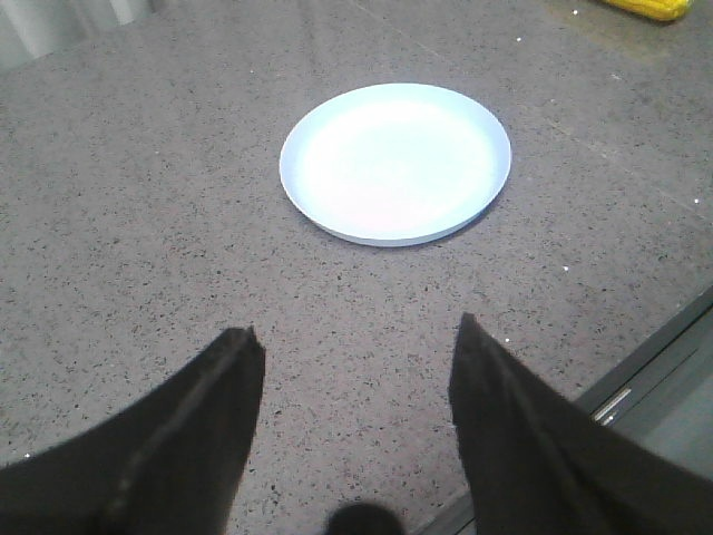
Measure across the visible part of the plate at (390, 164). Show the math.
Real size ≈ 18.1 cm
Edges: (280, 164), (509, 164)
Size in pixels = 509 − 280 = 229 px
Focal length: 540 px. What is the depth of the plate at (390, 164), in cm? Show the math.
Distance = focal length × real size ÷ size in pixels = 540 × 18.1 ÷ 229 = 42.7 cm
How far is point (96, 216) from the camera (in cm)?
45.0
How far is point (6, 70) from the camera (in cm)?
61.5
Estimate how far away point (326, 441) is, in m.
0.315
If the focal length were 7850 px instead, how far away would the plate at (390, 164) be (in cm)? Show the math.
Distance = focal length × real size ÷ size in pixels = 7850 × 18.1 ÷ 229 = 620.5 cm
